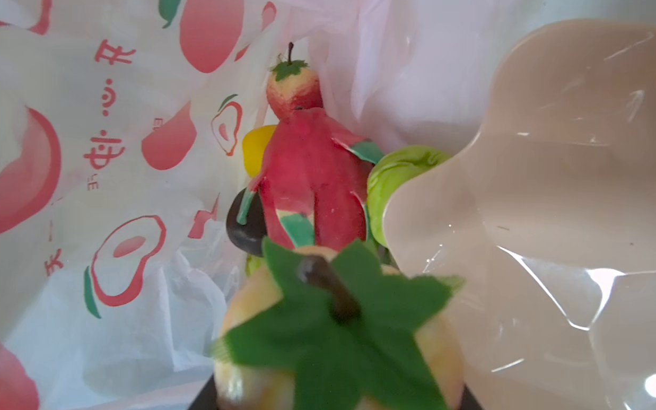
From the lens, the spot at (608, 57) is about 122 millimeters away.
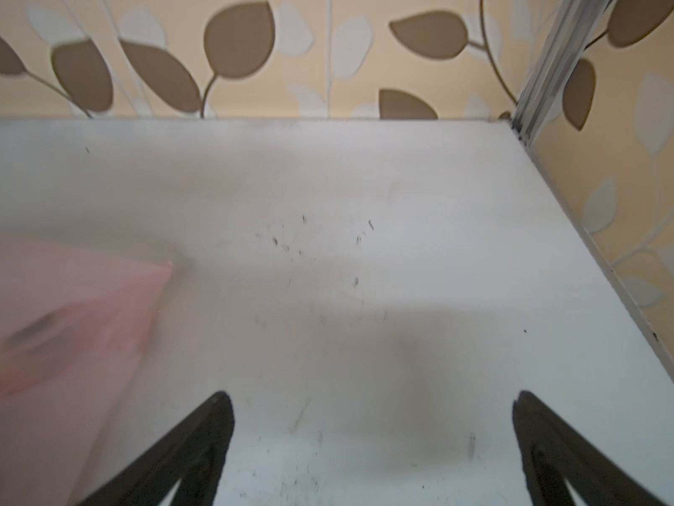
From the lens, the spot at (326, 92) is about 421 millimeters away.
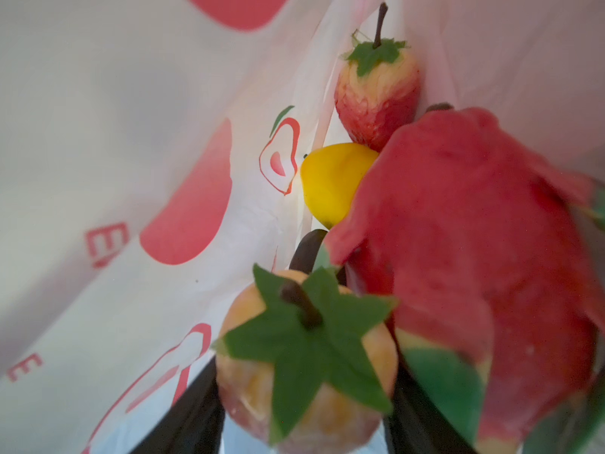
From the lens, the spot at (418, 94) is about 158 millimeters away.
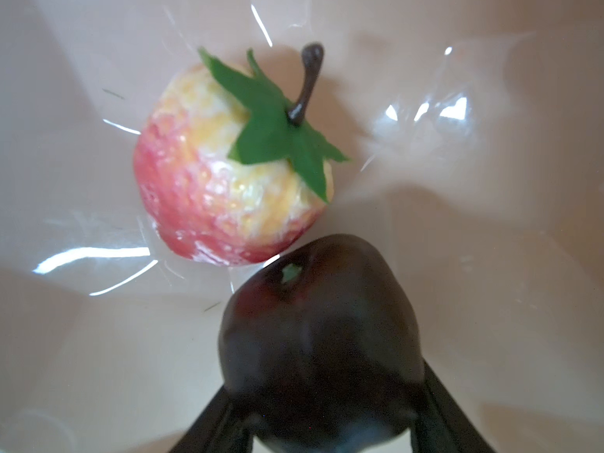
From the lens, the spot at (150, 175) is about 73 millimeters away.
